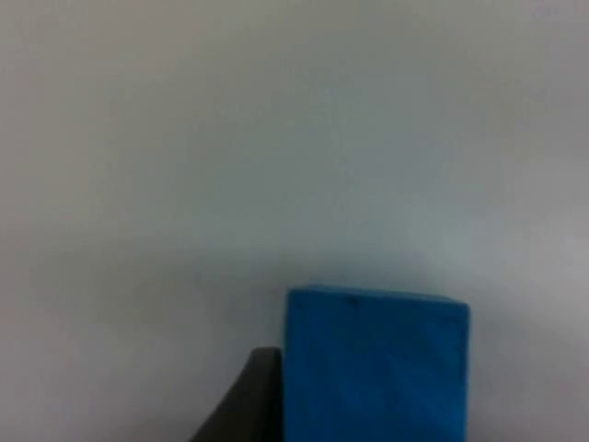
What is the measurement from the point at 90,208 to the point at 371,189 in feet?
0.337

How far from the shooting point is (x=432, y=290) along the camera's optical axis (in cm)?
19.3

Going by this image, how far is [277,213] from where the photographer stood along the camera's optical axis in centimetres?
20.1

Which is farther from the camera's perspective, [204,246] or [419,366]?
[204,246]

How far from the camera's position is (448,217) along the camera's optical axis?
0.194 m

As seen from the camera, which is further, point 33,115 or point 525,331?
point 33,115

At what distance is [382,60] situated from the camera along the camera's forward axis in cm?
19.9

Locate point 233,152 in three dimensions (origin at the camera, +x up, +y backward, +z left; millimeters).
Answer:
(28, -204, 23)

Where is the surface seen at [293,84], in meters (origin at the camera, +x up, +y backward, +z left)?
(0.053, -0.202, 0.002)

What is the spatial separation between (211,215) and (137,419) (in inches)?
3.05

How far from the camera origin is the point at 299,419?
0.146 m

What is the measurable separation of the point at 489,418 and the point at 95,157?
6.52 inches

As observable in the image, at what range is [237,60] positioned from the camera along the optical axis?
20.5cm

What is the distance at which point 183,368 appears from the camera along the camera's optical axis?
7.95 inches

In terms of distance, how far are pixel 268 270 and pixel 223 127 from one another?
0.054 meters

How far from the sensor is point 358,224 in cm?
19.7
